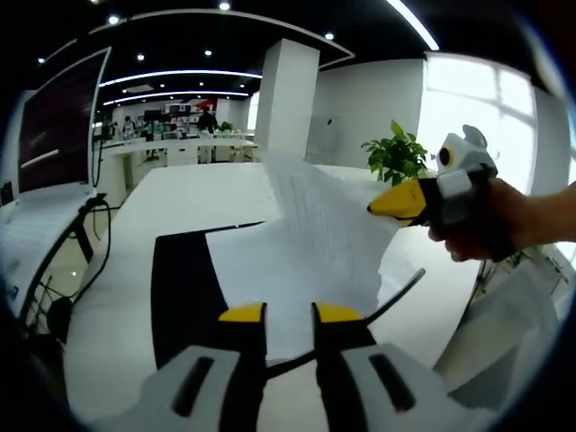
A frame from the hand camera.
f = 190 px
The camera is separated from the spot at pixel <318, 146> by 3.5 meters.
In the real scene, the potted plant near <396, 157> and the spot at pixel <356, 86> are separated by 2.8 meters, point to point.
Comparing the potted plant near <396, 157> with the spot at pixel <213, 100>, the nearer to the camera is the potted plant near <396, 157>.
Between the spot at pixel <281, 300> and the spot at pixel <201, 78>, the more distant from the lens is the spot at pixel <201, 78>.
